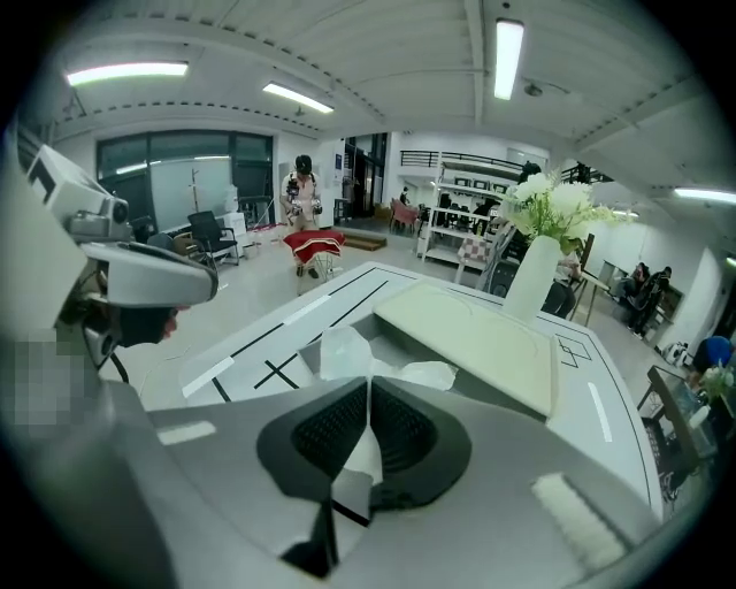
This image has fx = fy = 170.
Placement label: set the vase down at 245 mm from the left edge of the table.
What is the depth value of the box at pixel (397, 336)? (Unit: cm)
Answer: 23.4 centimetres.
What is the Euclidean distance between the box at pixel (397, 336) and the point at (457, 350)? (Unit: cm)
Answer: 8.5 centimetres.
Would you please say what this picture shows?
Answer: A robot's gripper is held over a white table with black markings, a pale, flat-topped object and a vase of flowers, in a large room with people in the background.
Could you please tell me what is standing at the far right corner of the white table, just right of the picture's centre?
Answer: It is a white vase holding white flowers with some greenery.
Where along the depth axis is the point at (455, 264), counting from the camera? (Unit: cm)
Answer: 315.4 centimetres.
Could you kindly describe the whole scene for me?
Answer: A wide, round-edged view looks past a grey gripper with dark fingers towards a white table marked with black lines, where a vase of flowers stands near a pale, flat-topped object. Behind it is a bright indoor space with ceiling lights, shelves, chairs and large windows. Several people are around the room, including one standing beside something covered in red.
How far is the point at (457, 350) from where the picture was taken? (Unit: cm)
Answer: 17.2 centimetres.
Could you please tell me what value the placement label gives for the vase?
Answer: 245 mm
